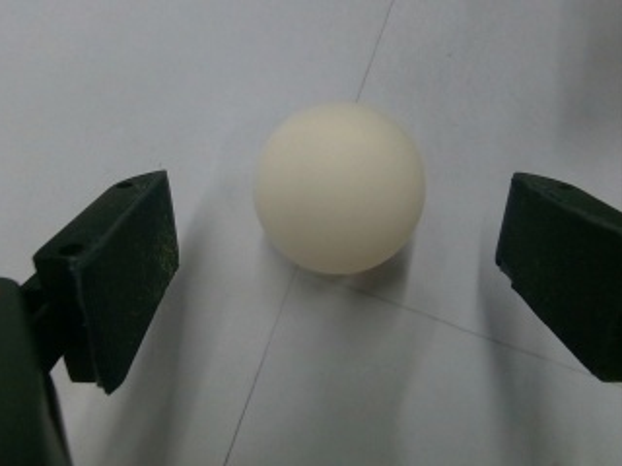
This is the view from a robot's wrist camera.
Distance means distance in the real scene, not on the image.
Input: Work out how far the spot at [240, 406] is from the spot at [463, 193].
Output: 88 millimeters.
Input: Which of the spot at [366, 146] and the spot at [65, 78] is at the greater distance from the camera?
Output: The spot at [65, 78].
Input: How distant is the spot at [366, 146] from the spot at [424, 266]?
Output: 47 millimeters.
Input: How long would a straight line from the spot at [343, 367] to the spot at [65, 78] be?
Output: 118 millimeters.
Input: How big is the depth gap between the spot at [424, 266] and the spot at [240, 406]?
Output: 21 millimeters.
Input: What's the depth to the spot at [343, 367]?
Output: 103 millimeters.
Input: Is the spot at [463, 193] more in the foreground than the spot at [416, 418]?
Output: No.
